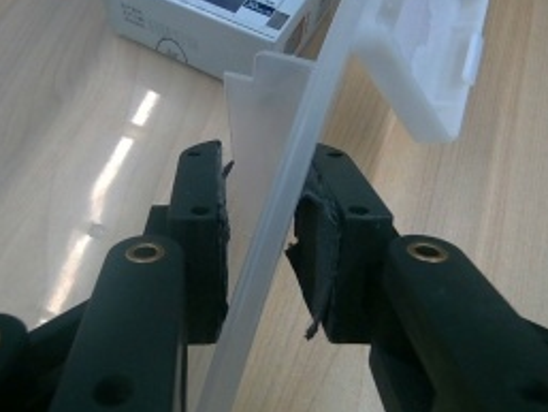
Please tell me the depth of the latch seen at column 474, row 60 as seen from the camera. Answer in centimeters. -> 15.5 cm
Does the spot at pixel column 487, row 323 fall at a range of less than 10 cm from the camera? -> Yes
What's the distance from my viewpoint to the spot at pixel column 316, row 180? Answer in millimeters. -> 98 mm
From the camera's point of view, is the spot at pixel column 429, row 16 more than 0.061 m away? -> Yes
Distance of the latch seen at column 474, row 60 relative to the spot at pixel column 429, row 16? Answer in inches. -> 1.0 in
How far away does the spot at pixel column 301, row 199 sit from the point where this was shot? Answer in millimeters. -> 98 mm
